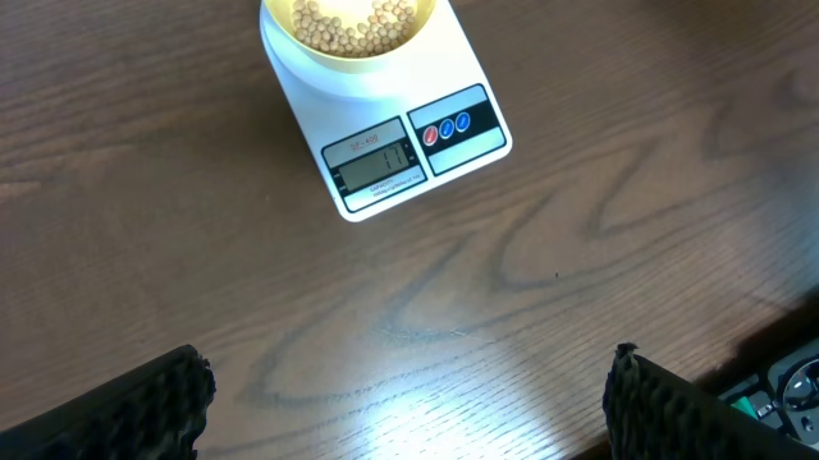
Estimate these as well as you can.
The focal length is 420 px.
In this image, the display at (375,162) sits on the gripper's left.
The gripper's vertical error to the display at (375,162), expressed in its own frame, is 22 millimeters down.
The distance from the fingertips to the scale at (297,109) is 267 millimeters.
